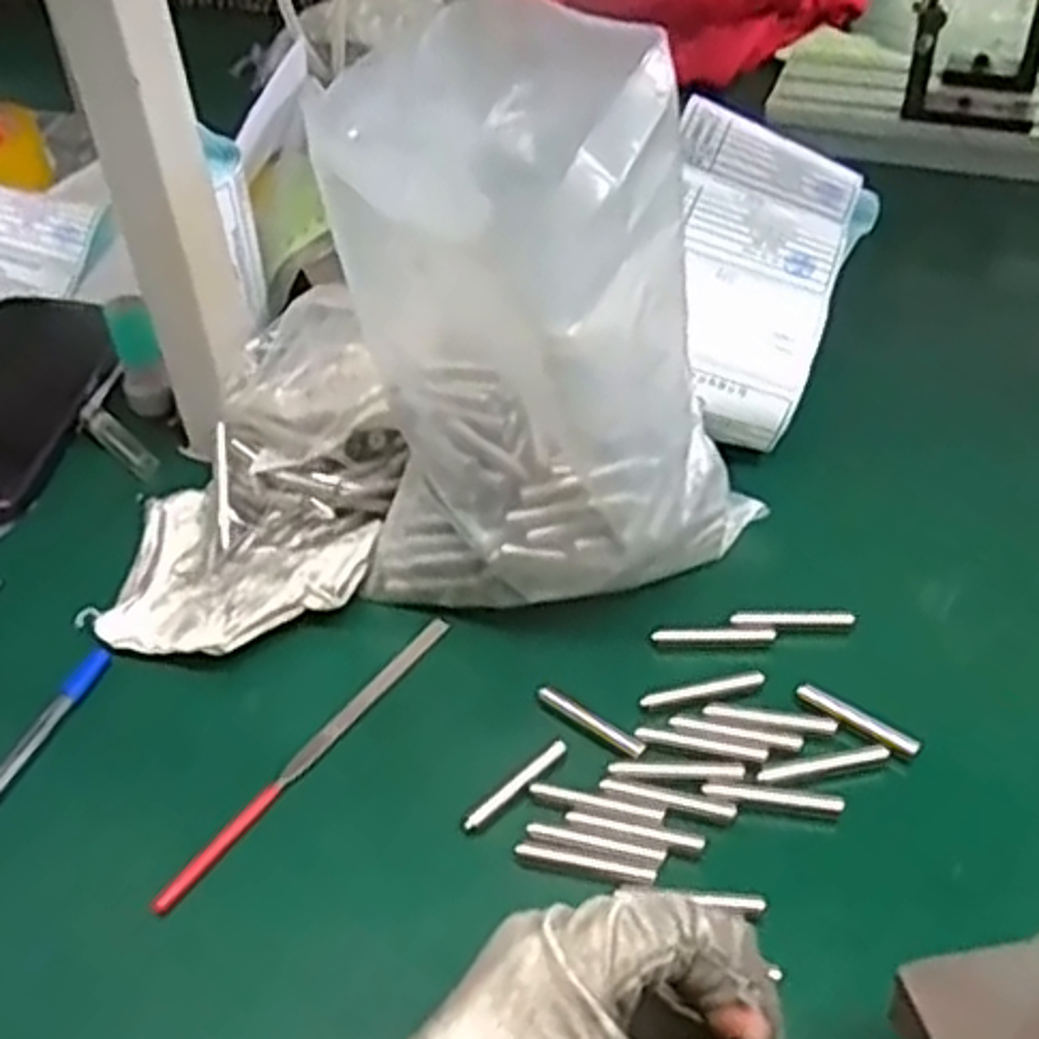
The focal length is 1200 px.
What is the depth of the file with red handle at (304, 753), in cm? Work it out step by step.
Edges: (153, 912), (444, 621)
Real span ≈ 15.3 cm
Span in the image = sqrt((444 - 153)^2 + (912 - 621)^2) = 412 px
Depth = focal length * real span / span in the image = 1200 * 15.3 / 412 = 44.6 cm
